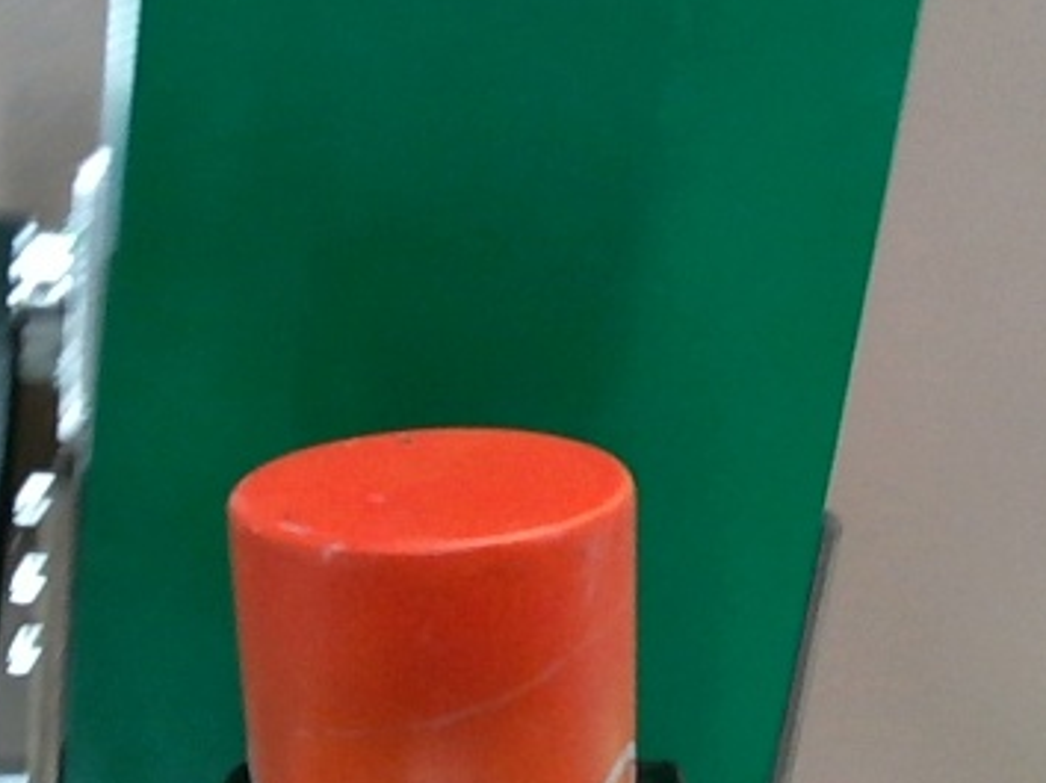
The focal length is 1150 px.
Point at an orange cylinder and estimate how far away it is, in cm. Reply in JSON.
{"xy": [438, 583], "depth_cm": 11.2}
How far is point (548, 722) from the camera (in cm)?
12.1
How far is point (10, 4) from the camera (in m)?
0.24
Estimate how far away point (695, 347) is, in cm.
22.7
